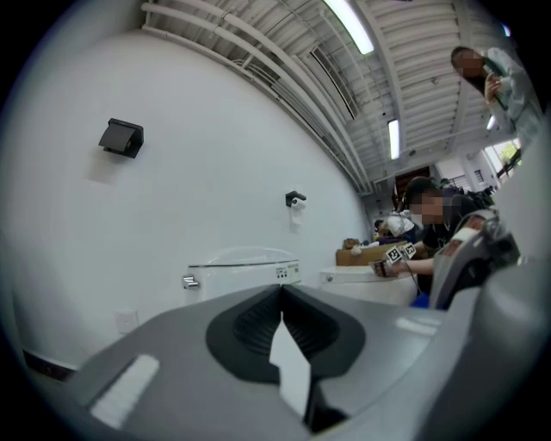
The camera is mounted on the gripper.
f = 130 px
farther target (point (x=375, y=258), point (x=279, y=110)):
point (x=279, y=110)
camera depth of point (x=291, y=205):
1042 mm
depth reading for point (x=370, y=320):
44 mm
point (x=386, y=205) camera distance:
4737 mm
